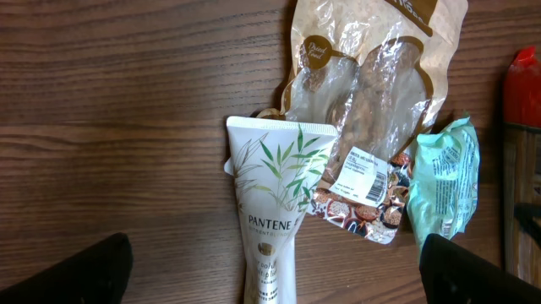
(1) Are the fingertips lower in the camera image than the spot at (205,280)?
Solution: No.
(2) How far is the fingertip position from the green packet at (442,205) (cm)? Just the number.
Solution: 21.0
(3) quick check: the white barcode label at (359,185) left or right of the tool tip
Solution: right
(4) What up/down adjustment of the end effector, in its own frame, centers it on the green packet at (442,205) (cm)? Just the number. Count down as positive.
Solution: +7.6
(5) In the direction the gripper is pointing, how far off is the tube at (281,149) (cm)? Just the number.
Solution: 11.0
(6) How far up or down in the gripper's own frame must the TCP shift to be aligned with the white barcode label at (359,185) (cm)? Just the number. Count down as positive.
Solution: +4.8
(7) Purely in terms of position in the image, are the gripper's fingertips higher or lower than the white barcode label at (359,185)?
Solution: Lower.
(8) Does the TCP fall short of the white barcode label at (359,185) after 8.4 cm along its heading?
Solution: Yes.
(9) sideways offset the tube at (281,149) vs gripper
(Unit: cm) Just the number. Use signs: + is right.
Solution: +0.7
